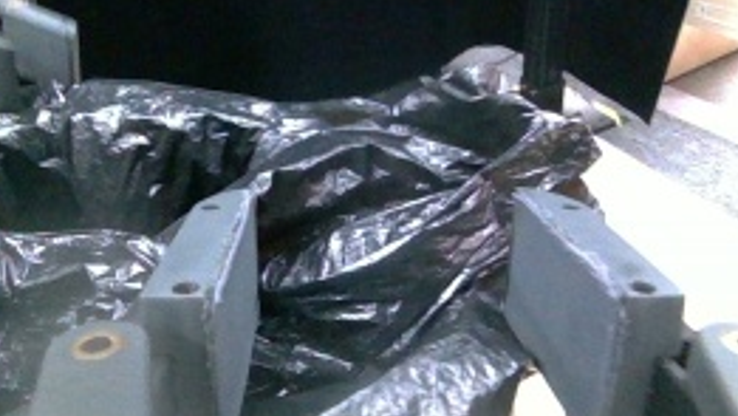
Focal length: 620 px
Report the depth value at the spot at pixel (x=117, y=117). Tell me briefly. Estimated at 170 mm.
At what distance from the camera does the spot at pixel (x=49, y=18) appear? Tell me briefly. I'd say 206 mm.
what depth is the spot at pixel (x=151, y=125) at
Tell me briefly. 169 mm.
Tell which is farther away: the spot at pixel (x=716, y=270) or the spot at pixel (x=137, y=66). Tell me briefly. The spot at pixel (x=137, y=66) is the more distant one.
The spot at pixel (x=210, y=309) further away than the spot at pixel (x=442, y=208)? No
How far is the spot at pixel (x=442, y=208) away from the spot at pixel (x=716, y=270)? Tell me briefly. Approximately 421 mm.
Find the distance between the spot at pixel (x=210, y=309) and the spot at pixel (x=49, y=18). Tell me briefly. That's roughly 184 mm.
